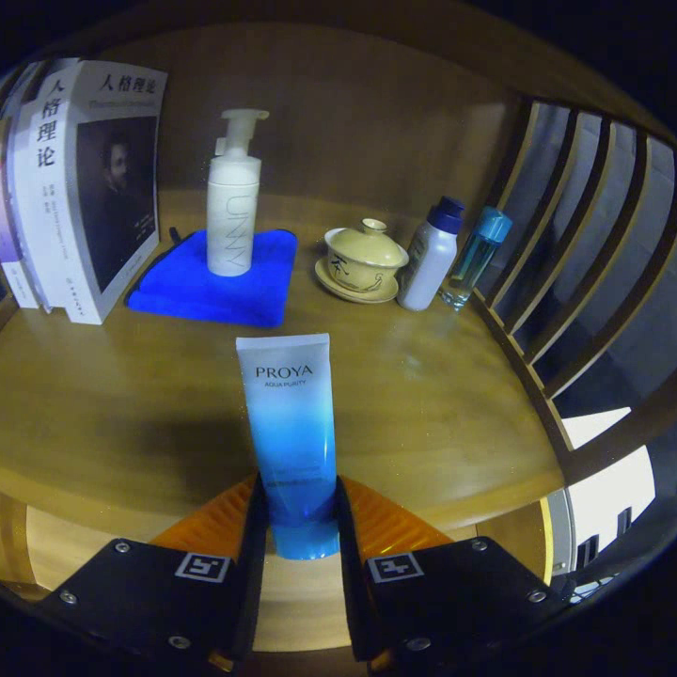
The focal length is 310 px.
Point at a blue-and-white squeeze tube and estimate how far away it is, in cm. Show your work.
Location: (290, 423)
Edge pixels: (254, 450), (335, 445)
Size in the image = √((335 - 254)² + (450 - 445)²) = 81 px
Real size ≈ 3.3 cm
Distance = focal length × real size / size in the image = 310 × 3.3 / 81 = 12.6 cm
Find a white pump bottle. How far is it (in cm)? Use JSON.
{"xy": [233, 202], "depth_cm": 21.3}
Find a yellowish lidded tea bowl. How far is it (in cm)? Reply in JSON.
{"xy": [362, 259], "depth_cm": 24.7}
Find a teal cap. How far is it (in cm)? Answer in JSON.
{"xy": [494, 226], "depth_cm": 23.5}
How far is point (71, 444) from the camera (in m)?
0.150
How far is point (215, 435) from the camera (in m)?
0.177
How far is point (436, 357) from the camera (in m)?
0.253
